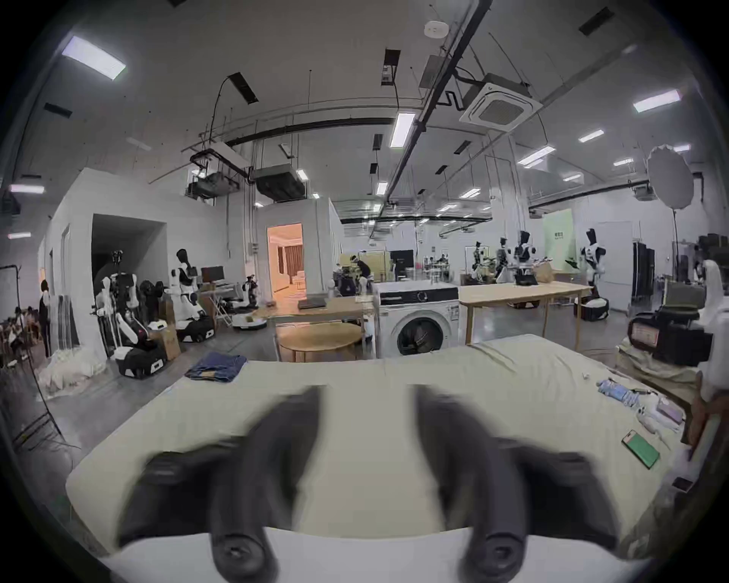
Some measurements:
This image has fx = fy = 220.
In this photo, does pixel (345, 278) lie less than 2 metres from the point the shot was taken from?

No

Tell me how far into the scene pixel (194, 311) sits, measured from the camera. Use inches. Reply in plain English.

Measured from the camera, pixel (194, 311) is 109.5 inches away.

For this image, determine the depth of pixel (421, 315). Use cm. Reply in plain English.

The depth of pixel (421, 315) is 144.5 centimetres.

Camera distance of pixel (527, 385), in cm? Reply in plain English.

The distance from the camera to pixel (527, 385) is 61.2 centimetres.

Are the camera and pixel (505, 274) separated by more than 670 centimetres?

No

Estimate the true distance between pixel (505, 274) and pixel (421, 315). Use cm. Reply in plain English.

A string stretched from pixel (505, 274) to pixel (421, 315) would measure 431.4 centimetres.

